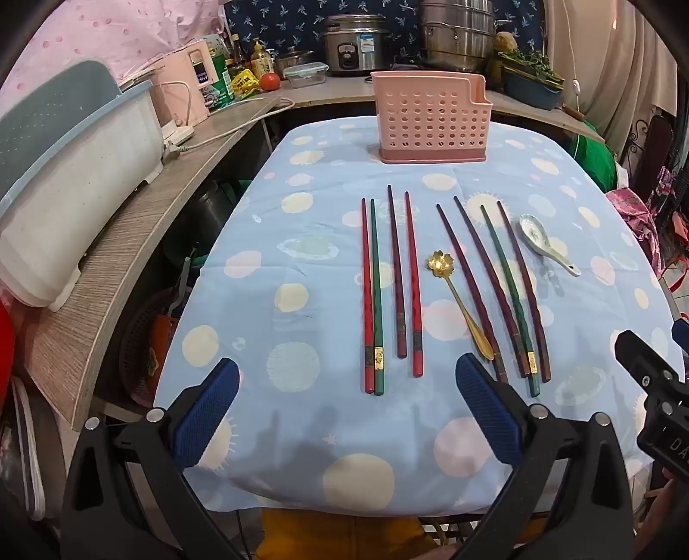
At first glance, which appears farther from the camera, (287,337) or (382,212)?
(382,212)

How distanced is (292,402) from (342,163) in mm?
360

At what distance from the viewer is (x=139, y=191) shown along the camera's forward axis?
34.8 centimetres

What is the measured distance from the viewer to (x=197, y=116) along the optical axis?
0.534m

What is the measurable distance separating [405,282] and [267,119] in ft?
2.415

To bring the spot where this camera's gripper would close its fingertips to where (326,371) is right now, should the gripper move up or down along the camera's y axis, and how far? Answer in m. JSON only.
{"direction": "down", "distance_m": 0.041}

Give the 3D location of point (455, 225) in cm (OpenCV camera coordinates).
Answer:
(13.1, -6.4, 29.0)

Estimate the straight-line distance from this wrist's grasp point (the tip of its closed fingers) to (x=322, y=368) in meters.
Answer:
0.091

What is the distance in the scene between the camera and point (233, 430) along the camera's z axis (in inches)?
7.17

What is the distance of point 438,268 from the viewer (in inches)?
9.81

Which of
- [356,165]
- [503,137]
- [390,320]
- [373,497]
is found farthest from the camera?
[503,137]

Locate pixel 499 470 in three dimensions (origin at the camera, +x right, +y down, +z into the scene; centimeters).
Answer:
(11.7, 14.5, 13.6)

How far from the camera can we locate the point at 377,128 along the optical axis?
49.2 centimetres

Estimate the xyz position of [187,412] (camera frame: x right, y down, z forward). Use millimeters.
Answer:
(-51, 43, 67)

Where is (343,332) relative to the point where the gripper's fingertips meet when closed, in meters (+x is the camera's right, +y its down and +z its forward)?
(-0.001, 0.011, 0.098)

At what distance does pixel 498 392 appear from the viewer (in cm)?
7.6

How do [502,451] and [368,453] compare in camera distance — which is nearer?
[502,451]

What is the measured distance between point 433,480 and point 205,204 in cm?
63.8

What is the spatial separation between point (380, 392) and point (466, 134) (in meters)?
0.385

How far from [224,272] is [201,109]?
578mm

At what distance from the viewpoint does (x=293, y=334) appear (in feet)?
0.763

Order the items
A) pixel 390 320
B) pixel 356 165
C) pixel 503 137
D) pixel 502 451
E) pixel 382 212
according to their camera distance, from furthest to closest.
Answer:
1. pixel 503 137
2. pixel 356 165
3. pixel 382 212
4. pixel 390 320
5. pixel 502 451

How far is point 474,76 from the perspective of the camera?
0.301m

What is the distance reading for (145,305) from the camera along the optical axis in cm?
50.3

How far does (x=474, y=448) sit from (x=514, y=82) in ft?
3.142

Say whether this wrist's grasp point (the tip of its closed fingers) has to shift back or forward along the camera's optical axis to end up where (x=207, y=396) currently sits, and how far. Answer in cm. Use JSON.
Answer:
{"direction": "back", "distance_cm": 5.1}
